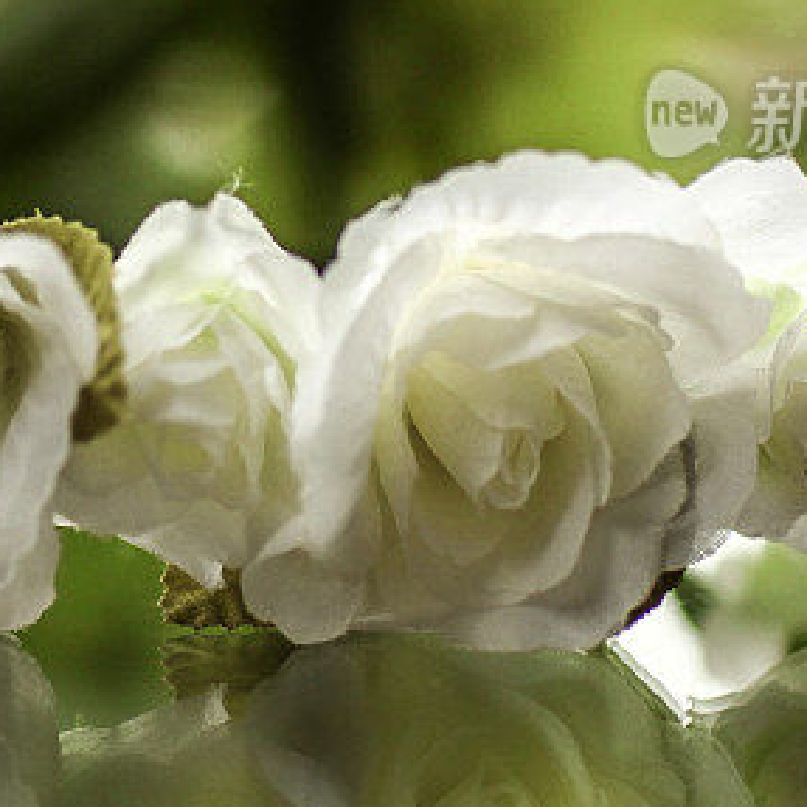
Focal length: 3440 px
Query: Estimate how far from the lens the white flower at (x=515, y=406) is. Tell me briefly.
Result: 30.5 cm, roughly.
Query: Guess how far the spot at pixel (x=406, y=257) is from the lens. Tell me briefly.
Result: Estimated at 29.6 cm.
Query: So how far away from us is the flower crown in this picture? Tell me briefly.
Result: The depth is 30.5 cm.
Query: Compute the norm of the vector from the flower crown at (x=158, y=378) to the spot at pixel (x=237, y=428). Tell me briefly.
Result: About 0.9 cm apart.
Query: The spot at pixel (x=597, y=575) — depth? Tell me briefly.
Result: It's 30.8 cm away.
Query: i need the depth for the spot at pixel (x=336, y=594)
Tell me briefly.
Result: 30.9 cm or so.
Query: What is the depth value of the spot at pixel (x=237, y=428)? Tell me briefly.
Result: I'd say 30.8 cm.
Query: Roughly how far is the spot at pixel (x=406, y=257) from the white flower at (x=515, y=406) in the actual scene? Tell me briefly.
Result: Estimated: 2.0 cm.
